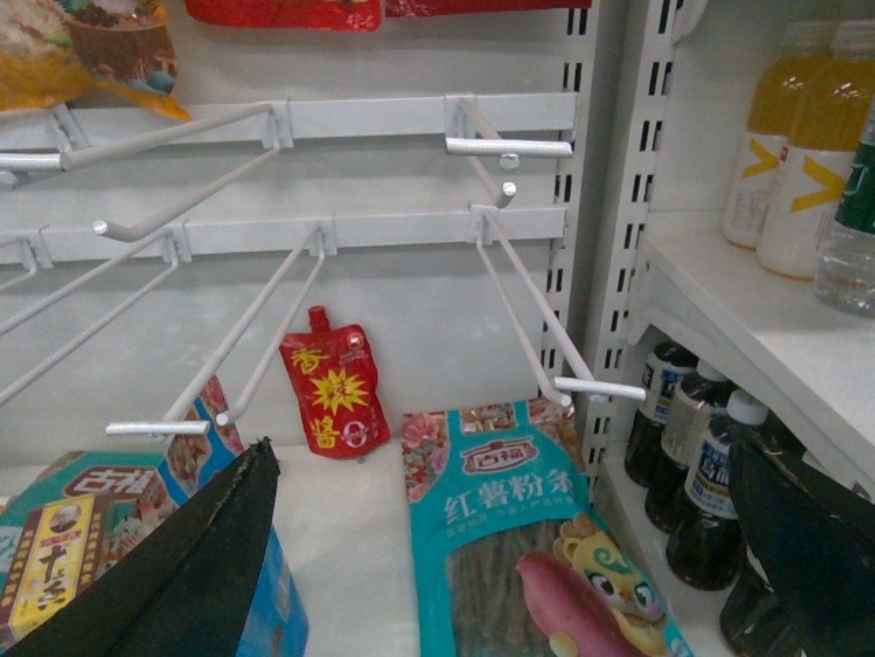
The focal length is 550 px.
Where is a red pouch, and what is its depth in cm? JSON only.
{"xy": [330, 362], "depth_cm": 57.7}
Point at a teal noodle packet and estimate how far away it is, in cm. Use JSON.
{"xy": [524, 575], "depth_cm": 43.3}
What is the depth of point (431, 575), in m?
0.466
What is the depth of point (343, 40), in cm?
43.1
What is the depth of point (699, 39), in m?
0.466
